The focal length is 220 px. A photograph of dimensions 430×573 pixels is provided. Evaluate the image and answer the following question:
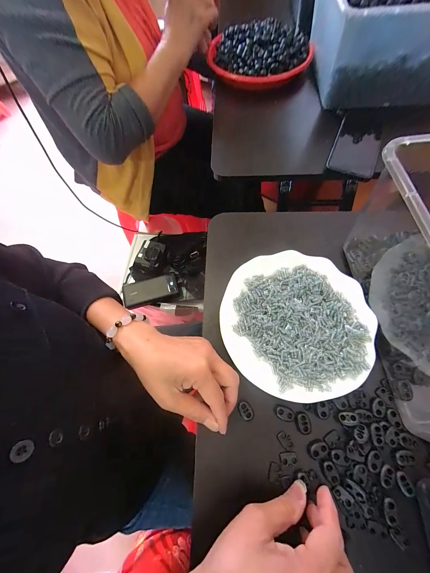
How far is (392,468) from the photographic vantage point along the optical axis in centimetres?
23.0

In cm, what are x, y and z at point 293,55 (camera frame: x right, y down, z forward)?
(17.3, -51.1, 48.7)

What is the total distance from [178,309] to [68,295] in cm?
35.7

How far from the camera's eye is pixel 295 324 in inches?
10.83

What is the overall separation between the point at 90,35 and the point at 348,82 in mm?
468

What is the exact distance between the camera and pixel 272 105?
1.798 feet

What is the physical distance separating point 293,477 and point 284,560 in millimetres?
78

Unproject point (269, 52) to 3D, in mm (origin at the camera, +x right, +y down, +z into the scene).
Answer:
(119, -514, 486)

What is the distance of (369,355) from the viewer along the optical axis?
0.252 metres

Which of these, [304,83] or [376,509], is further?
[304,83]

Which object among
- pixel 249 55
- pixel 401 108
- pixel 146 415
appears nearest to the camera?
pixel 146 415

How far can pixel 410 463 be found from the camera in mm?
231

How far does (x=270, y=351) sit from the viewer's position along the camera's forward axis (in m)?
0.269

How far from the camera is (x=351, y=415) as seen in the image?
246 millimetres

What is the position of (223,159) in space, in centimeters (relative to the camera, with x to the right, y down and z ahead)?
(3.0, -42.3, 73.4)

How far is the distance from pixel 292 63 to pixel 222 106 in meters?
0.176

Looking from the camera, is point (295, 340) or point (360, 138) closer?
point (295, 340)

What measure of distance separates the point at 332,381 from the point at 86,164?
2.358ft

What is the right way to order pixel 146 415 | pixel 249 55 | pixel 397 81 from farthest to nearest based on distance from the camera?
pixel 249 55 → pixel 397 81 → pixel 146 415

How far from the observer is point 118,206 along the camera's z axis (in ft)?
2.295

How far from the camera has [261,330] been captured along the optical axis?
0.920 feet

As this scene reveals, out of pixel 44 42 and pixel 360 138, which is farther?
pixel 360 138

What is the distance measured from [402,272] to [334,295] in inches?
3.98
